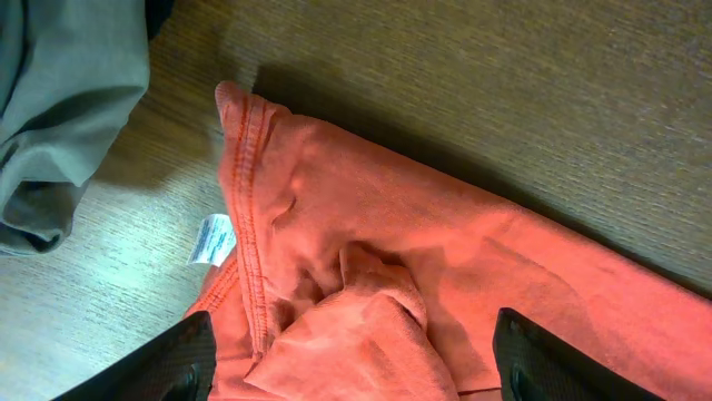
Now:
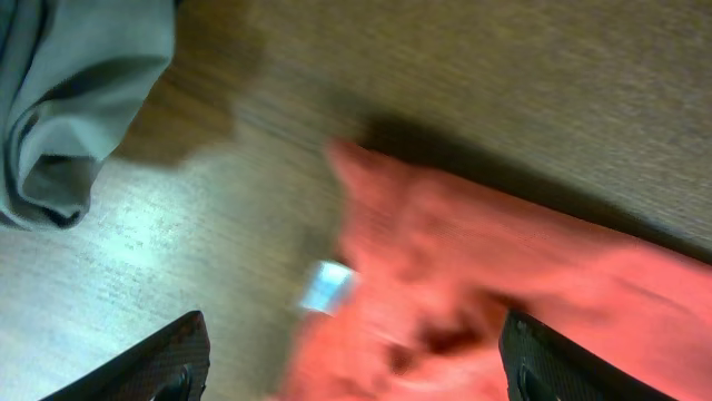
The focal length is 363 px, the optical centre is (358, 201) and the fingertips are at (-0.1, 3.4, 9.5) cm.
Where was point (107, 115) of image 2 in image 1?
[84, 142]
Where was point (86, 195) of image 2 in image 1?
[67, 219]
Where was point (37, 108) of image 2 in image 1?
[16, 138]
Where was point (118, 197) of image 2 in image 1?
[103, 220]
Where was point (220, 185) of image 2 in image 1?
[200, 205]
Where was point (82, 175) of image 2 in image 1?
[64, 200]
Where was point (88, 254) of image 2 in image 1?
[74, 276]
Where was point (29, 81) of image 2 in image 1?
[9, 113]
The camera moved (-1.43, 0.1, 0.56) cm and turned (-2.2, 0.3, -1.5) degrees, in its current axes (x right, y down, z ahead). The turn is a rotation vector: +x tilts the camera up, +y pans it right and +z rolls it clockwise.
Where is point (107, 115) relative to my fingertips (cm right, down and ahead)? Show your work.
In image 1: (84, 142)
Lens distortion: small
With the camera's turn undone = (84, 142) rotated by (2.2, -0.3, 1.5) degrees = (81, 120)
Disparity in x = 81 - 107 = -26 px
Pixels from centre = 81 - 358 = -277 px
Depth = (focal length * move right - pixels from centre * move ahead) / disparity = (363 * (-1.43) - (-277) * 0.56) / (-26) = (-519.09 - (-155.12)) / (-26) = -363.97 / (-26) = 14.0 cm
Right of the camera = (x - centre x) * depth / focal length = (107 - 358) * 14.0 / 363 = -9.7 cm
Down from the camera = (y - centre y) * depth / focal length = (115 - 201) * 14.0 / 363 = -3.3 cm
Offset = (right, down, depth) - fingertips = (-9.7, -3.3, 14.0) - (-0.1, 3.4, 9.5) = (-9.6, -6.7, 4.5) cm
If I closed now, would that point be between the fingertips? no
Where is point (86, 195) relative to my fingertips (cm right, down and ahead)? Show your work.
In image 1: (67, 219)
Lens distortion: small
With the camera's turn undone = (67, 219) rotated by (2.2, -0.3, 1.5) degrees = (64, 197)
Disparity in x = 64 - 86 = -22 px
Pixels from centre = 64 - 358 = -294 px
Depth = (focal length * move right - pixels from centre * move ahead) / disparity = (363 * (-1.43) - (-294) * 0.56) / (-22) = (-519.09 - (-164.64)) / (-22) = -354.45 / (-22) = 16.1 cm
Right of the camera = (x - centre x) * depth / focal length = (86 - 358) * 16.1 / 363 = -12.1 cm
Down from the camera = (y - centre y) * depth / focal length = (195 - 201) * 16.1 / 363 = -0.3 cm
Offset = (right, down, depth) - fingertips = (-12.1, -0.3, 16.1) - (-0.1, 3.4, 9.5) = (-12.0, -3.7, 6.6) cm
If I closed now, would that point be between the fingertips? no
